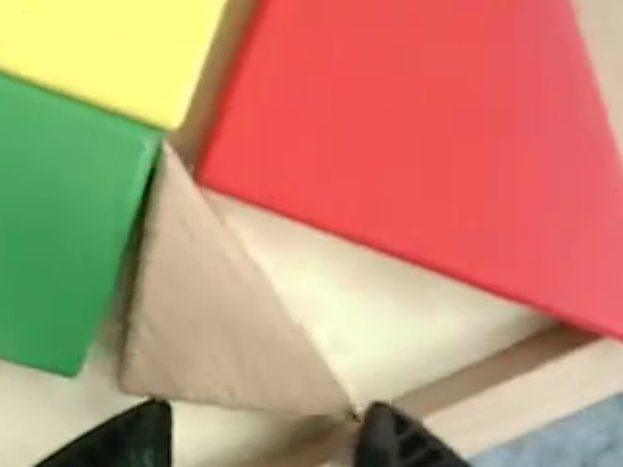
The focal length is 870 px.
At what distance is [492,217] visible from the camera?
0.408 ft

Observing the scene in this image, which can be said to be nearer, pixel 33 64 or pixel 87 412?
pixel 33 64

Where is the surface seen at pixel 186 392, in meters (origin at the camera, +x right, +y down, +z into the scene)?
(-0.018, 0.024, 0.127)

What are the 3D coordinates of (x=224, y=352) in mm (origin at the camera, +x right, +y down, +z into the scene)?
(-13, 17, 126)

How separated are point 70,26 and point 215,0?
0.018 meters

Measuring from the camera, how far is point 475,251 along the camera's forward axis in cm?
12.5

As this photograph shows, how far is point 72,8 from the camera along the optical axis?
10.6cm

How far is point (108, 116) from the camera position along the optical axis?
0.112 metres

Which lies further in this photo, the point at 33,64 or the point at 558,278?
the point at 558,278

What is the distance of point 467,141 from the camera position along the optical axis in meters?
0.120

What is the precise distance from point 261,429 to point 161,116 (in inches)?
2.17

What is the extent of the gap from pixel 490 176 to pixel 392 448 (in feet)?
0.129

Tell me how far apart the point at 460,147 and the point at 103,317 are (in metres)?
0.057

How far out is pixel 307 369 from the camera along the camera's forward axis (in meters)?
0.131

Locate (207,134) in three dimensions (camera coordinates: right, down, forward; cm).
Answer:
(-1.4, -1.3, 11.7)

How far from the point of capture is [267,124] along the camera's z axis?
11.4 cm

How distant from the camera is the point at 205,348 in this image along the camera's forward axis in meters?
0.125

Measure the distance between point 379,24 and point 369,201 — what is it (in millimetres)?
23

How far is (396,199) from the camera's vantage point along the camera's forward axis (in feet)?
0.396

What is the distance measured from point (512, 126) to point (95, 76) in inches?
2.19

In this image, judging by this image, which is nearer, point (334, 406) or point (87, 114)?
point (87, 114)
